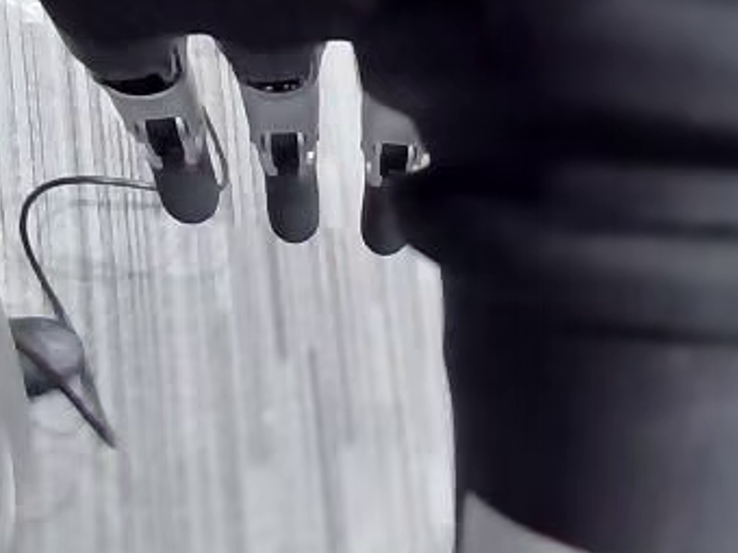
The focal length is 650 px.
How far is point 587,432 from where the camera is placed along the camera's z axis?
0.055 m

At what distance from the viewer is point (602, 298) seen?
52mm

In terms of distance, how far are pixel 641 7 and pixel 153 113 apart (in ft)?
0.350

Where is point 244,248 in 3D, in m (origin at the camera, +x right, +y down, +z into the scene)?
(-0.131, -0.028, 0.679)

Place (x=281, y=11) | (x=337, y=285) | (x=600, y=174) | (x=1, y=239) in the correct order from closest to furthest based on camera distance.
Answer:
1. (x=600, y=174)
2. (x=281, y=11)
3. (x=1, y=239)
4. (x=337, y=285)

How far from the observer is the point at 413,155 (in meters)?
0.150

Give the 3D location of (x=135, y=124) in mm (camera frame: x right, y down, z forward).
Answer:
(-49, -32, 138)

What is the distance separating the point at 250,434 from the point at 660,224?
2.100 feet

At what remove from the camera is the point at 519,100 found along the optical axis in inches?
2.03

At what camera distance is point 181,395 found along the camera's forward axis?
2.035ft

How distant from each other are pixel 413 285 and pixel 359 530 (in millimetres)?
290

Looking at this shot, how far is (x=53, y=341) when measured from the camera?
562 mm

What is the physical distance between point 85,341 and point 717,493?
59.9 cm

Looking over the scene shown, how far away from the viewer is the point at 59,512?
54.5cm

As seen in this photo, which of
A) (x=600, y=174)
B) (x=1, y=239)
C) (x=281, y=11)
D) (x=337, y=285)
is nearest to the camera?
(x=600, y=174)

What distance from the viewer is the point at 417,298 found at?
0.796m

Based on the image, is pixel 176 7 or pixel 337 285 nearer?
pixel 176 7

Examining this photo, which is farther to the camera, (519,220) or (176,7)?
(176,7)

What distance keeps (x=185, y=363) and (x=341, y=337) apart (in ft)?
0.591

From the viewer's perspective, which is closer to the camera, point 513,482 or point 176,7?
point 513,482

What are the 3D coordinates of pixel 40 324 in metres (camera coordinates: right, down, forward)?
(-0.286, 0.042, 0.559)

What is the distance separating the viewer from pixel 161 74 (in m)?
0.117

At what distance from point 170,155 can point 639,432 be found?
4.84 inches
